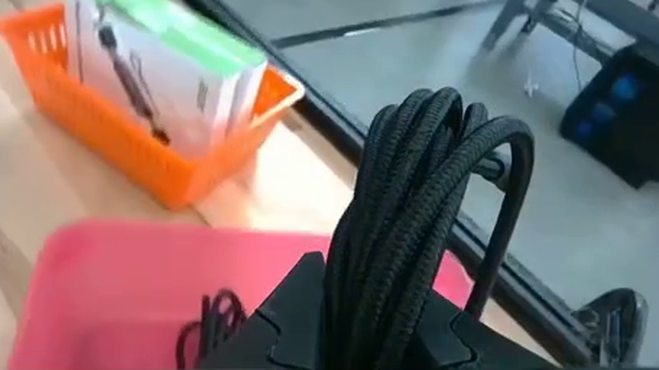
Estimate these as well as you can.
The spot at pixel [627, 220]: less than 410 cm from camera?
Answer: Yes
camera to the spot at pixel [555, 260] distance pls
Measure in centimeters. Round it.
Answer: Approximately 169 cm
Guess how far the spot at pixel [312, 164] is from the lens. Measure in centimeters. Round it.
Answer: Approximately 35 cm
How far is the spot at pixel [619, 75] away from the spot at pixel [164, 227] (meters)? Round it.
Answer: Approximately 2.41 m
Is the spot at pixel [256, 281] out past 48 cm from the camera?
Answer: No
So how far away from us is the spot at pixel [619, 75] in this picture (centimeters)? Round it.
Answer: Approximately 213 cm
